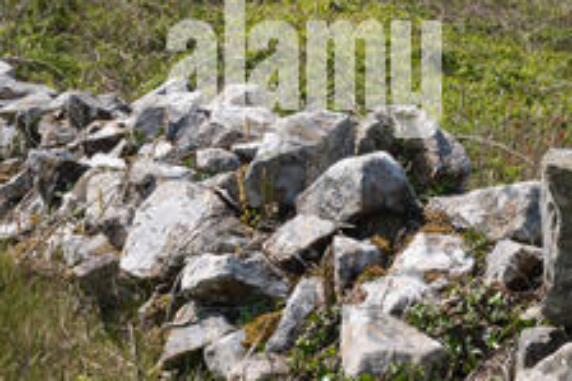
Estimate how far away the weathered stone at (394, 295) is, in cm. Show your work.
Endpoints: (361, 293), (437, 295)
Real size ≈ 35.0 cm
Apparent size = √((437 - 361)² + (295 - 293)²) = 76 px
Focal length ≈ 670 px
Distance = focal length × real size / apparent size = 670 × 35.0 / 76 = 308.6 cm
